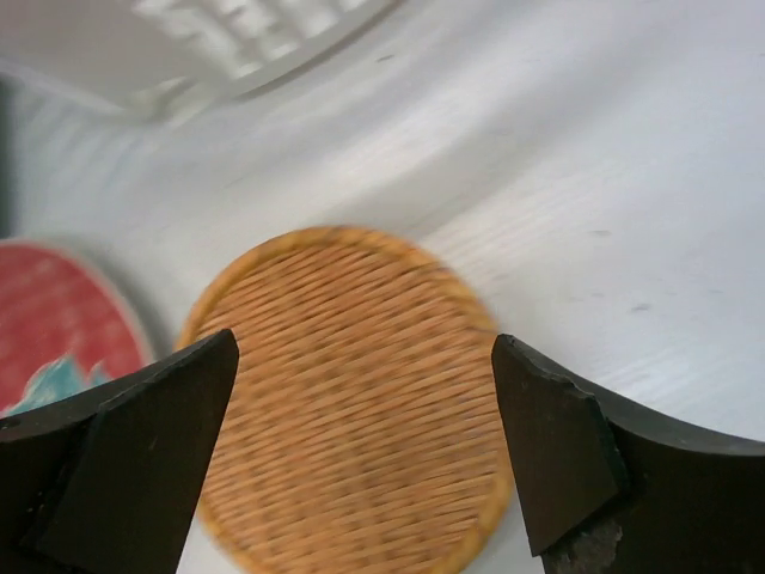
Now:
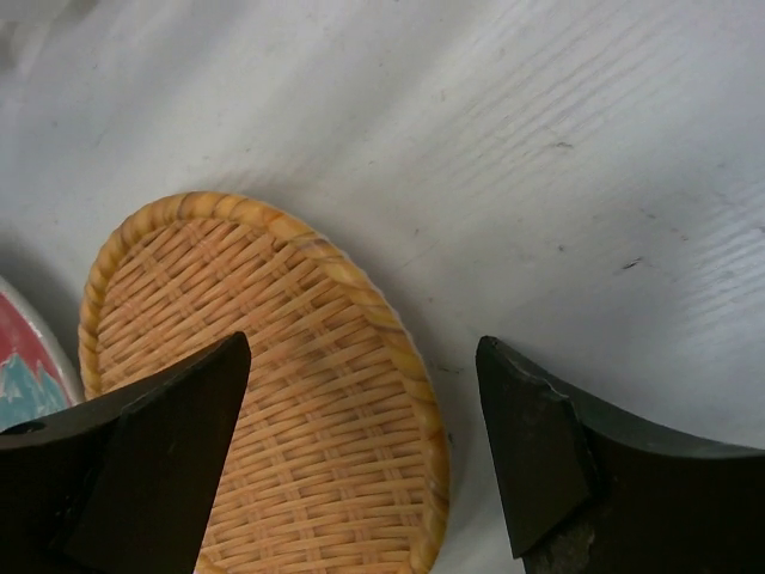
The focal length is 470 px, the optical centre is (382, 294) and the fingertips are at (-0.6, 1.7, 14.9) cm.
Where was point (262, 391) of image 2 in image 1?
[346, 393]
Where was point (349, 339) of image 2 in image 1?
[448, 343]
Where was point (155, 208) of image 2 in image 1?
[303, 234]
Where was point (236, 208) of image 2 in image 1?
[380, 240]
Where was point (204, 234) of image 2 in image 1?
[338, 258]
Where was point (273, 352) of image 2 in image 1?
[367, 358]
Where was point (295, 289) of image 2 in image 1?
[407, 305]
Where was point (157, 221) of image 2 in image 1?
[299, 244]
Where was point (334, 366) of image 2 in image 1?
[427, 365]
